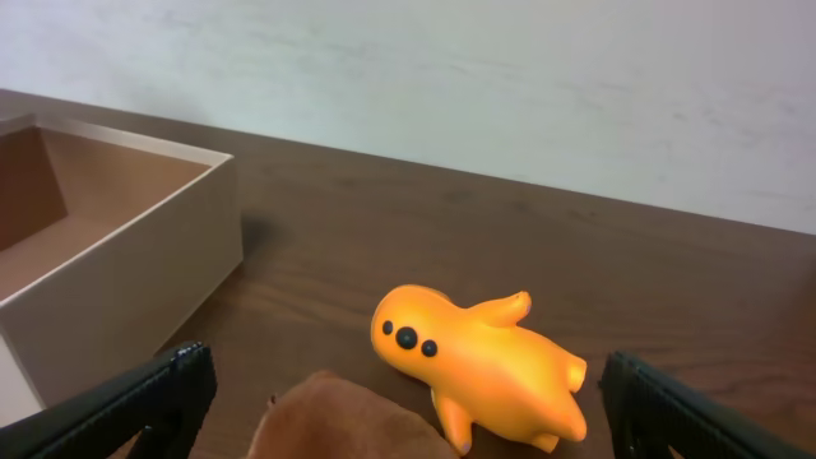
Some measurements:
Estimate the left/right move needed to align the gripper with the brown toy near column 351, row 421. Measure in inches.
Left 1.0 in
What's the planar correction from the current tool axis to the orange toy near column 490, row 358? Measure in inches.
Right 1.9 in / down 3.9 in
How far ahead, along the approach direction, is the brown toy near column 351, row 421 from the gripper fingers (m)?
0.065 m
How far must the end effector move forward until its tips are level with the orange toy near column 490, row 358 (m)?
0.116 m
